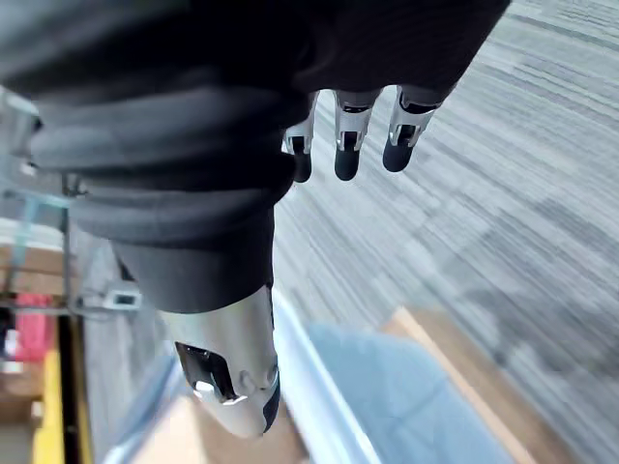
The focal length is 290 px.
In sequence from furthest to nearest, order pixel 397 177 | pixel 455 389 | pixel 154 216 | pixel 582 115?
pixel 397 177, pixel 582 115, pixel 455 389, pixel 154 216

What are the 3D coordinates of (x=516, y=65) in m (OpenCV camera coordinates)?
(0.429, -0.354, 0.583)

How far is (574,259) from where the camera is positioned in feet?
1.54

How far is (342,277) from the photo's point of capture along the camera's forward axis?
0.81 meters

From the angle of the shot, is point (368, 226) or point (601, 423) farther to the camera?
point (368, 226)

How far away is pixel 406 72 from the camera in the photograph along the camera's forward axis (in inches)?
2.91

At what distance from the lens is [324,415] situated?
16.7 cm

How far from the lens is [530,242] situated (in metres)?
0.52

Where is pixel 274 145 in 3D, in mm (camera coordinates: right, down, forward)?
(-6, -20, 61)

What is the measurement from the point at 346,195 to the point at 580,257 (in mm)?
523

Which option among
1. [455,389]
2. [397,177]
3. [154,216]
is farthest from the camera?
[397,177]

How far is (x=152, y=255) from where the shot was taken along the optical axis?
0.06 m

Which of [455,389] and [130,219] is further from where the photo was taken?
[455,389]

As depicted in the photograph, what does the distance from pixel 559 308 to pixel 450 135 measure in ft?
1.32

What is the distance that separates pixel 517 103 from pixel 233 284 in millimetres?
723

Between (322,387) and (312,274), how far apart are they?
0.72 m

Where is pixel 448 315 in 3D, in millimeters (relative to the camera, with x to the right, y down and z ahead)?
(296, 150, 595)

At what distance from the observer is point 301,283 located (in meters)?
0.93

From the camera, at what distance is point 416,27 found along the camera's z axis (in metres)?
0.06

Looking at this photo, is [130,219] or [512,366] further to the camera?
[512,366]

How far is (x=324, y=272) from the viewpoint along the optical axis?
2.841ft

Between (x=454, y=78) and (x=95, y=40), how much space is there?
91mm

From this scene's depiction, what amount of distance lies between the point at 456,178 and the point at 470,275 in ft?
0.69
